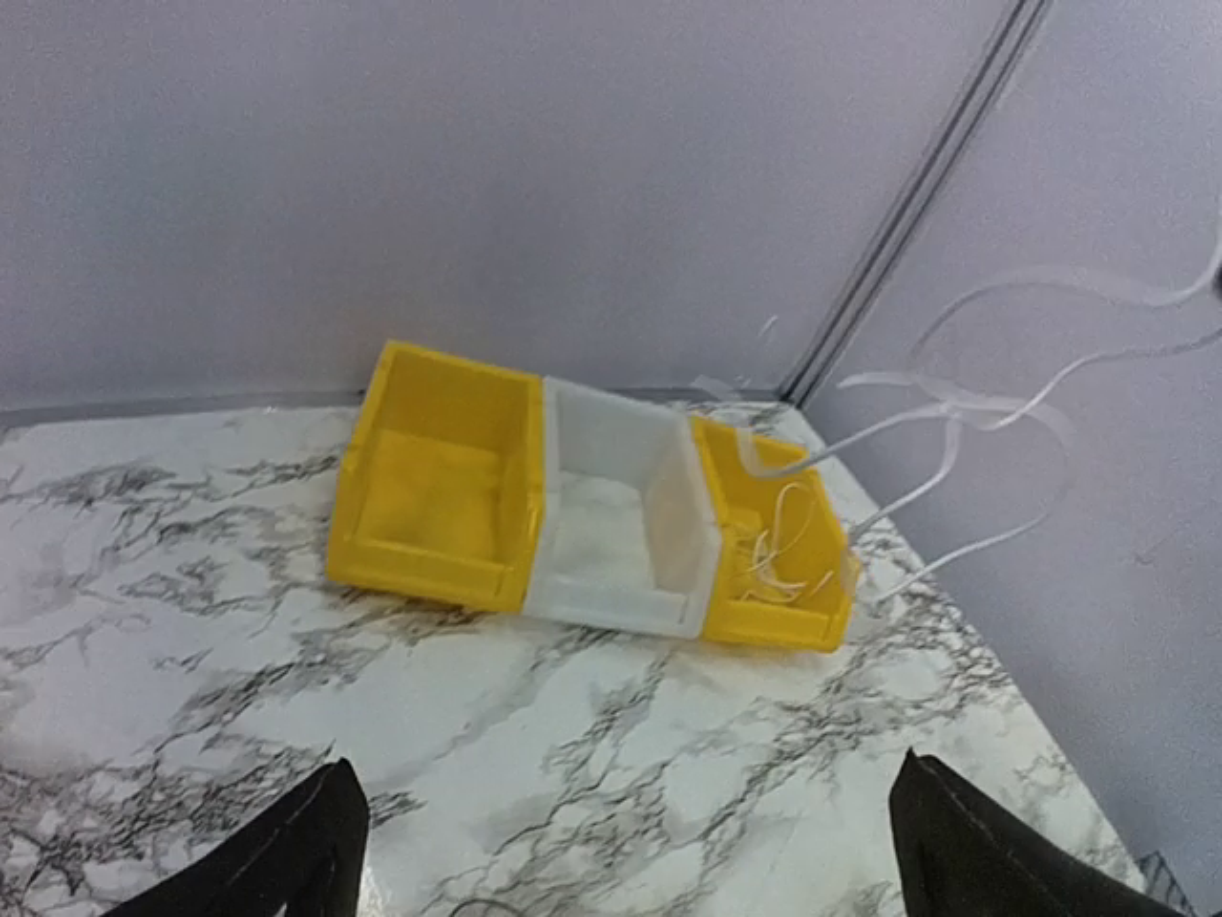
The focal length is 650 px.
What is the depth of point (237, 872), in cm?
5.8
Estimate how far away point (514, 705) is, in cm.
36.2
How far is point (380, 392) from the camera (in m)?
0.396
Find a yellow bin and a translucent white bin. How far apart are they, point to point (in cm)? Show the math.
Yellow bin: pixel (440, 495), depth: about 45.5 cm
Translucent white bin: pixel (631, 539), depth: about 50.0 cm
Gap across the image: about 14.3 cm
Depth gap = 50.0 - 45.5 = 4.5 cm
Distance = sqrt(gap across the image^2 + depth gap^2) = sqrt(14.3^2 + 4.5^2) = 15.0 cm
